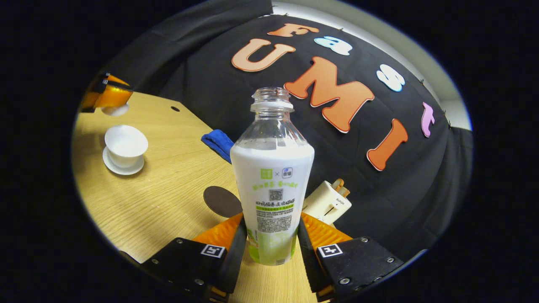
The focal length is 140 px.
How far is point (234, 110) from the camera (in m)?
0.588
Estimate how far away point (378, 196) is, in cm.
52.2
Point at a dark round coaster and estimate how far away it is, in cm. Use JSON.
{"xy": [221, 201], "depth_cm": 27.1}
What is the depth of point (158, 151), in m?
0.250
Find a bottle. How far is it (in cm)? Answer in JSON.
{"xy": [272, 152], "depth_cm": 7.7}
